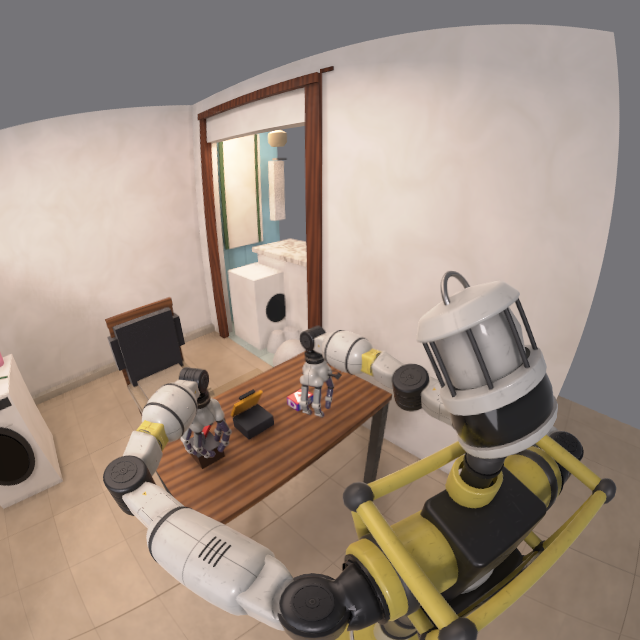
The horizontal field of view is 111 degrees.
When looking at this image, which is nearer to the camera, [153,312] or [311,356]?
[311,356]

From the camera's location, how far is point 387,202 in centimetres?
172.4

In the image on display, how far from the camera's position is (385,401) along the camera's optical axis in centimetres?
165.0

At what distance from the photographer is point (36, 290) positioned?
228.7cm

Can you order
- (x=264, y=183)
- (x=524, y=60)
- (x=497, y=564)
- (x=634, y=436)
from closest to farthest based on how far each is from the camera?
(x=497, y=564) < (x=524, y=60) < (x=634, y=436) < (x=264, y=183)

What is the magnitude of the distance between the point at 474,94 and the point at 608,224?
2.715ft

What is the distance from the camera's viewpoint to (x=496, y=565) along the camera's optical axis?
20.09 inches

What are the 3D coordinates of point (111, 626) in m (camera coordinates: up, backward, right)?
(-1.612, -0.943, -1.096)

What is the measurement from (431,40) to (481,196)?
85.3 centimetres

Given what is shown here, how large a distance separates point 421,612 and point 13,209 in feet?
11.76

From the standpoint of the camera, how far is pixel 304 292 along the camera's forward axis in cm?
327.0

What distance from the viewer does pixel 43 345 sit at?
8.067ft

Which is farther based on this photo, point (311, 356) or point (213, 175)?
point (213, 175)

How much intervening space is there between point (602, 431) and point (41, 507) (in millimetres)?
4622

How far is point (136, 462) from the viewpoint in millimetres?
652

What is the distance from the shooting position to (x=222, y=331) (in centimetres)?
370.5

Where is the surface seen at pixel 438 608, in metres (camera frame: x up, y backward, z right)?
(-0.391, -0.307, 0.161)

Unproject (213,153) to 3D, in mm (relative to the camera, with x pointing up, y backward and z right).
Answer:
(1700, -2968, -1088)

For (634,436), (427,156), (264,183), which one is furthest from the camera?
(264,183)

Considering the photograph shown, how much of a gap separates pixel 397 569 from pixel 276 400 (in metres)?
1.31

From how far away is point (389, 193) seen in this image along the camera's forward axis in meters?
1.70

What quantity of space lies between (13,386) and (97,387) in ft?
4.33
